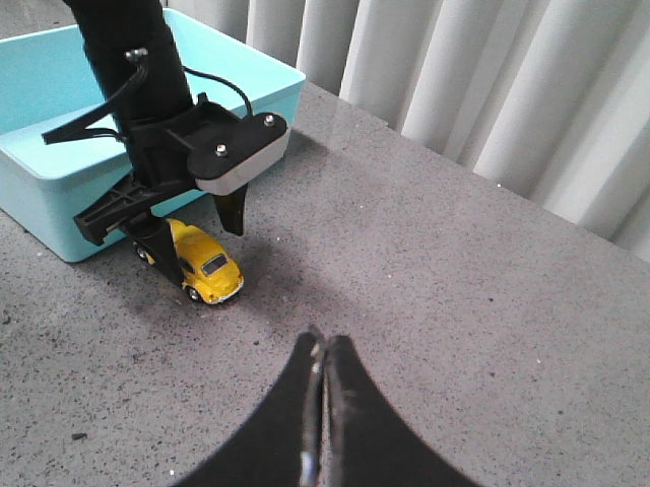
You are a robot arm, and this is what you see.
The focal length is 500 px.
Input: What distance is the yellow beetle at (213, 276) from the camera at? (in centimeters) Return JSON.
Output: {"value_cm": 41.9}
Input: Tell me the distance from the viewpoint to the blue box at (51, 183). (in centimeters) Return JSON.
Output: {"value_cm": 36.7}
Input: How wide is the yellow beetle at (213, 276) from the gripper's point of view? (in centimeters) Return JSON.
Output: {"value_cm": 4.0}
